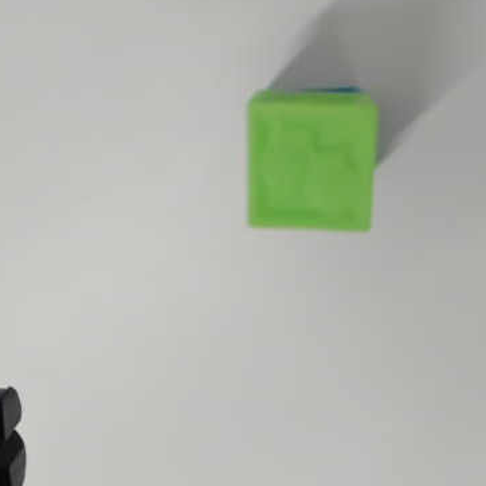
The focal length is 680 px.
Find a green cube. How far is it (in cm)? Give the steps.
Position in the image: (312, 140)
Opposite edges: (249, 157), (375, 162)
Apparent size = sqrt((375 - 249)**2 + (162 - 157)**2) = 126 px
True size ~ 5.3 cm
Distance = focal length * true size / apparent size = 680 * 5.3 / 126 = 28.6 cm
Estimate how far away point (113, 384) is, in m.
0.432
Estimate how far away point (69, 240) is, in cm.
40.4
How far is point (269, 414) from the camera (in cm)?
43.7
